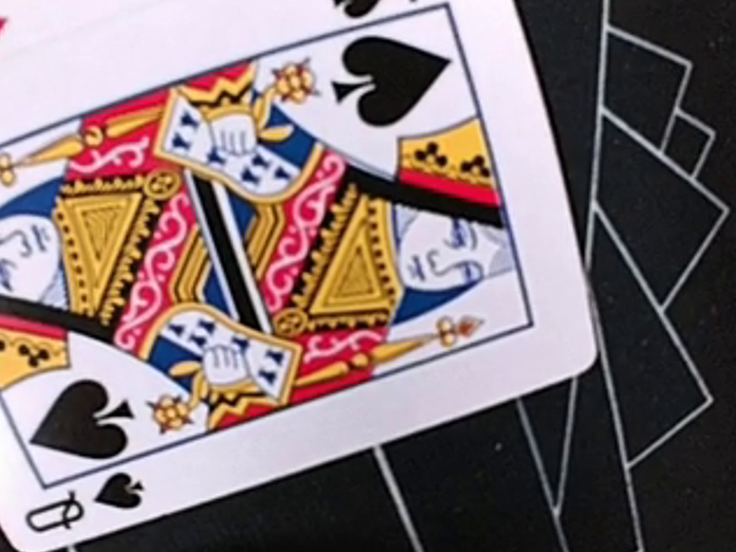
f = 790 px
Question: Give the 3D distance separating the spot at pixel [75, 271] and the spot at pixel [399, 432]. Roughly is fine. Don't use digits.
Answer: five centimetres

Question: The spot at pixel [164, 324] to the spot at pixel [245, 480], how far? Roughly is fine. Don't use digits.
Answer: two centimetres

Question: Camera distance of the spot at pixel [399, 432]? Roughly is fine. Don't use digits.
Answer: ten centimetres

